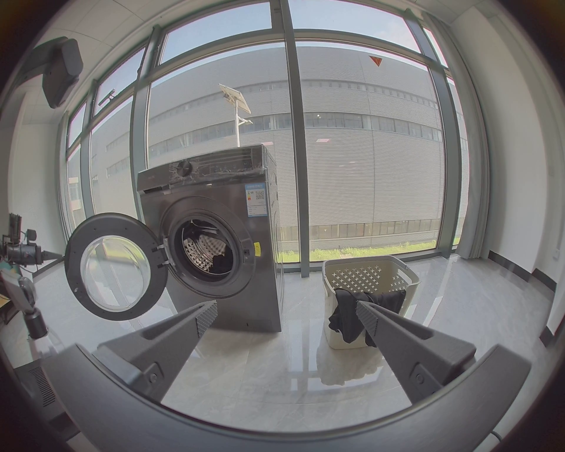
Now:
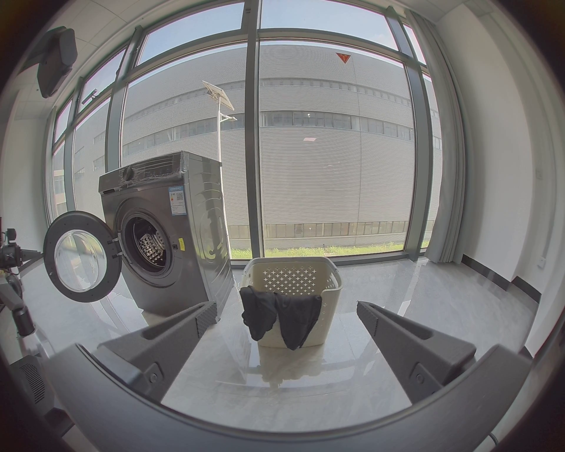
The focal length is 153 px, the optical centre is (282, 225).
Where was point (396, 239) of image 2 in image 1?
[430, 237]
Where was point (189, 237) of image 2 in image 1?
[267, 241]
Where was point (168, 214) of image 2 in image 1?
[241, 215]
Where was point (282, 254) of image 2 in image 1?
[326, 256]
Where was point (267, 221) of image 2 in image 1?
[313, 223]
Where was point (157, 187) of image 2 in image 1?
[228, 184]
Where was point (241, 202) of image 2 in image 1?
[287, 203]
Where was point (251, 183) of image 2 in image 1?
[303, 184]
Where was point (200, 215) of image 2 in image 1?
[273, 217]
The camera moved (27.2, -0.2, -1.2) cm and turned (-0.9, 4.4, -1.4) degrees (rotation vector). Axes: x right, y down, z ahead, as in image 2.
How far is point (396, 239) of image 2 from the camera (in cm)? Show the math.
In image 1: (430, 237)
Lens distortion: too large to triangulate
Depth by eye ≈ 130.4 cm
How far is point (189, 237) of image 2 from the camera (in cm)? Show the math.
In image 1: (267, 241)
Lens distortion: too large to triangulate
Depth by eye ≈ 54.6 cm
